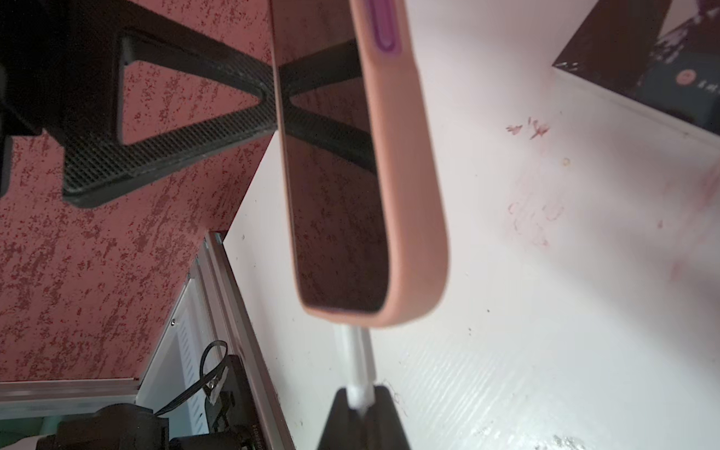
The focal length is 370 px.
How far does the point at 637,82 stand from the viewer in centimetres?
16.3

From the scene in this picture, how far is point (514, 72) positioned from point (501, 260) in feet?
0.36

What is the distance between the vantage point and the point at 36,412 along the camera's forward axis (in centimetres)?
54.6

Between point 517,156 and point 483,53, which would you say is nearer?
point 517,156

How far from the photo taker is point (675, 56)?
0.506 ft

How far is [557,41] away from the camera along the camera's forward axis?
0.684 ft

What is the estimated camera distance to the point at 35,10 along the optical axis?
97 millimetres

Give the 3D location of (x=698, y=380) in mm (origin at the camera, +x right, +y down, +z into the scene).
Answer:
(128, 54, 143)

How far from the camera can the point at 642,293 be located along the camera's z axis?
0.16m

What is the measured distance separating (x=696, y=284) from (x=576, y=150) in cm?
7.4

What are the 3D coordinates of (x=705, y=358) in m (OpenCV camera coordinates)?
(0.130, 0.046, 0.143)

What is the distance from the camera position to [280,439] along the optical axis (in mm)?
329

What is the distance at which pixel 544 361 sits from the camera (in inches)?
7.23

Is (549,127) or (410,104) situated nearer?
(410,104)

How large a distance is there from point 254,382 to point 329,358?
112 millimetres

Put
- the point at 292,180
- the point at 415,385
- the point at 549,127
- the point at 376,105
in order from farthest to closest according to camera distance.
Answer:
the point at 415,385 → the point at 549,127 → the point at 292,180 → the point at 376,105

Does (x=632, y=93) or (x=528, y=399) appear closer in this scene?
(x=632, y=93)

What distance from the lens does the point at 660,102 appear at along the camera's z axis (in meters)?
0.15

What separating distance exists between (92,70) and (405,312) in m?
0.12

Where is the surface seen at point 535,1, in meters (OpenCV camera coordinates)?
(0.110, -0.131, 0.223)

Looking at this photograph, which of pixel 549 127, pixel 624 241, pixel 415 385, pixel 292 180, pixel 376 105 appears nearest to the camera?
pixel 376 105

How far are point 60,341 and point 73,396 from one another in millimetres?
89

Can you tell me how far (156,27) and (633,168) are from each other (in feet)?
0.67
